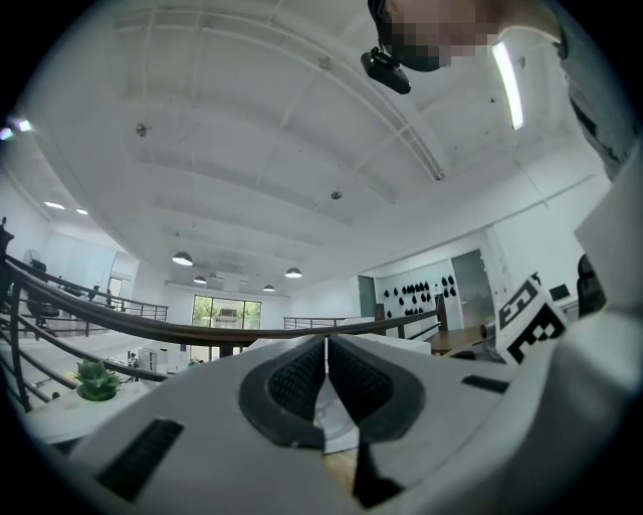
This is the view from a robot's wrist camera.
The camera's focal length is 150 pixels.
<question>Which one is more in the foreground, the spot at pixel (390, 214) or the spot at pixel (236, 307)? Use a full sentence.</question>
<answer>Of the spot at pixel (390, 214) and the spot at pixel (236, 307), the lower depth value goes to the spot at pixel (390, 214).</answer>
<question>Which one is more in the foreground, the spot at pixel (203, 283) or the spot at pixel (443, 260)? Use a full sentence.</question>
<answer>Of the spot at pixel (203, 283) and the spot at pixel (443, 260), the lower depth value goes to the spot at pixel (443, 260).</answer>
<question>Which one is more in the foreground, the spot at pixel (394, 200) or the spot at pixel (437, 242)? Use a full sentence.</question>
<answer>Of the spot at pixel (394, 200) and the spot at pixel (437, 242), the lower depth value goes to the spot at pixel (437, 242).</answer>
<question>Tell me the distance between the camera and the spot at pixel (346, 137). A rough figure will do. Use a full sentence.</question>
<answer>From the lens, the spot at pixel (346, 137) is about 2.1 meters away.</answer>
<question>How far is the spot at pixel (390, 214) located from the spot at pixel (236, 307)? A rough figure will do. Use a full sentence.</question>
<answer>A string stretched from the spot at pixel (390, 214) to the spot at pixel (236, 307) would measure 7.0 meters.</answer>
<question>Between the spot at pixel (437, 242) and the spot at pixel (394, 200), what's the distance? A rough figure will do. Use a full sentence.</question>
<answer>The vector from the spot at pixel (437, 242) to the spot at pixel (394, 200) has a length of 1.5 meters.</answer>
